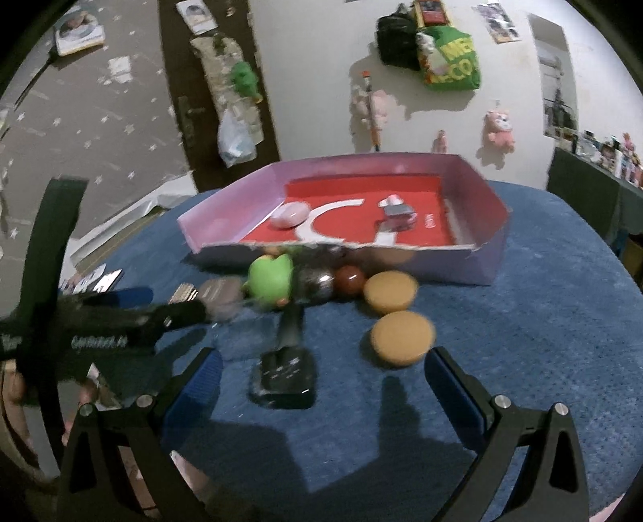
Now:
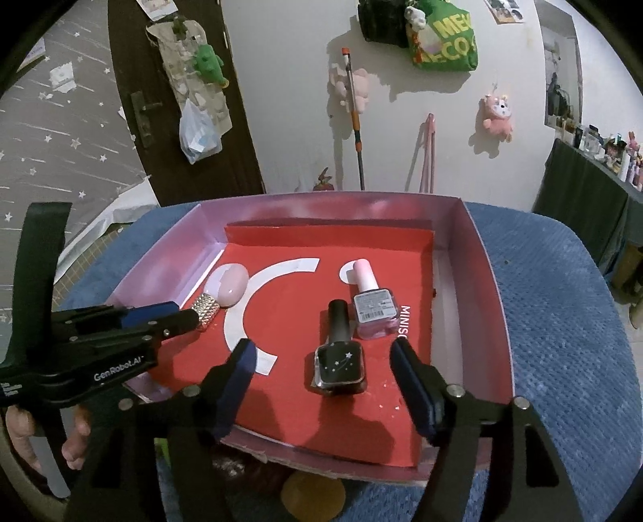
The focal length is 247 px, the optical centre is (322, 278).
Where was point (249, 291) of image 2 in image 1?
[312, 216]
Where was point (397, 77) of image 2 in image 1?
[411, 98]
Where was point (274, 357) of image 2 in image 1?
[339, 239]
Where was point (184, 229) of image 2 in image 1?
[257, 179]
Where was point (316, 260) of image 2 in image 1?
[361, 199]
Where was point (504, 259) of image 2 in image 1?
hidden
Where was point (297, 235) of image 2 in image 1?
[346, 185]
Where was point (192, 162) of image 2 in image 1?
[229, 165]
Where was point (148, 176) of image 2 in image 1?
[191, 170]
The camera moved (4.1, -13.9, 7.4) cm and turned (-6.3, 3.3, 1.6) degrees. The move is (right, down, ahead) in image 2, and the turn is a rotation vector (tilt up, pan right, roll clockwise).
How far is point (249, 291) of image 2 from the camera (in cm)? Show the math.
In image 1: (312, 216)
Lens distortion: small
Corrected for the turn = (312, 216) rotated by (6.3, -3.3, -1.6) degrees = (295, 186)
Shift in y = 186 - 291 = -105 px
Pixels from centre = 186 - 278 = -92 px
Depth = (focal length * move down - pixels from centre * move ahead) / shift = (247 * (-13.9) - (-92) * 7.4) / (-105) = (-3433.3 - (-680.8)) / (-105) = -2752.5 / (-105) = 26.2 cm
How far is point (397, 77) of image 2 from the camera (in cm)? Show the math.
In image 1: (411, 98)
Lens distortion: too large to triangulate
Depth ≈ 87.5 cm
